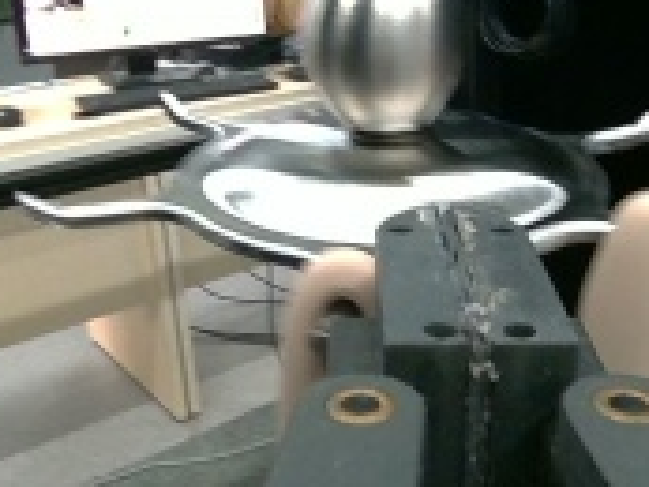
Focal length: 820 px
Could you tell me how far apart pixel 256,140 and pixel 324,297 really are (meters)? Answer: About 0.077 meters.
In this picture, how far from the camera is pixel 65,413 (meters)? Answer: About 2.073 meters.
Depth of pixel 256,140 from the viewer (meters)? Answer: About 0.166 meters.
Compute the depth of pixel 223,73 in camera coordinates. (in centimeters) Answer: About 201.7 centimeters.
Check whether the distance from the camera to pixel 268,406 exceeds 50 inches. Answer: Yes.
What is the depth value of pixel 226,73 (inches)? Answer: About 79.3 inches.
